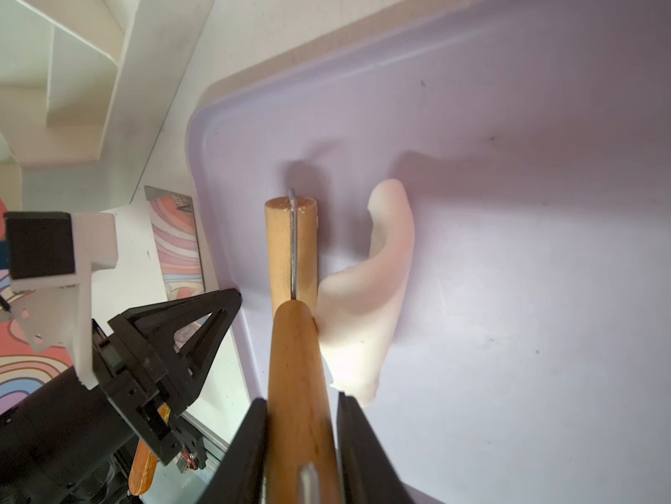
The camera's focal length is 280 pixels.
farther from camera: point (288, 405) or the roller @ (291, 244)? roller @ (291, 244)
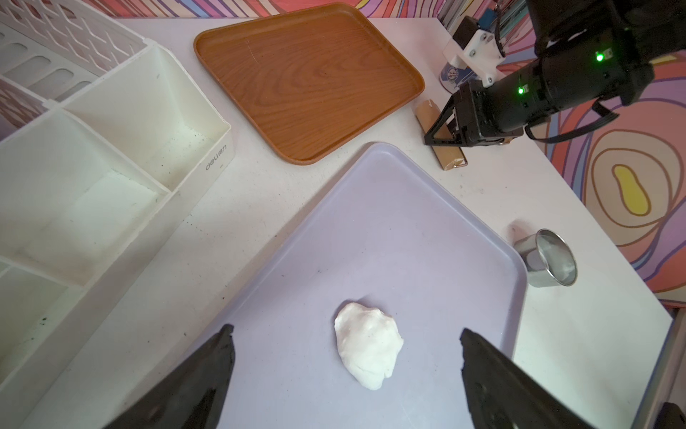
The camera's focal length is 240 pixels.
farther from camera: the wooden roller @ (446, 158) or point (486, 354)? wooden roller @ (446, 158)
